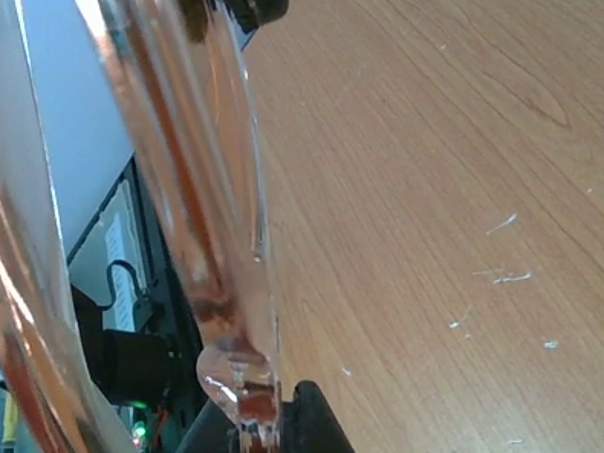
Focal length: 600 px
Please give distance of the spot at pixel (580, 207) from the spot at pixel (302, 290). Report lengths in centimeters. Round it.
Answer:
20 cm
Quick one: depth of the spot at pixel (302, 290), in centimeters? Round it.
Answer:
43 cm
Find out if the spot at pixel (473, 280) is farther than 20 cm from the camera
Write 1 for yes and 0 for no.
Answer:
1
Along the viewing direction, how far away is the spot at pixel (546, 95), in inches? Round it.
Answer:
13 in
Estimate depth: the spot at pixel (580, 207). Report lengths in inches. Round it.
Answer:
12 in
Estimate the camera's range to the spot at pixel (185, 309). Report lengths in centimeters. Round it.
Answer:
54 cm
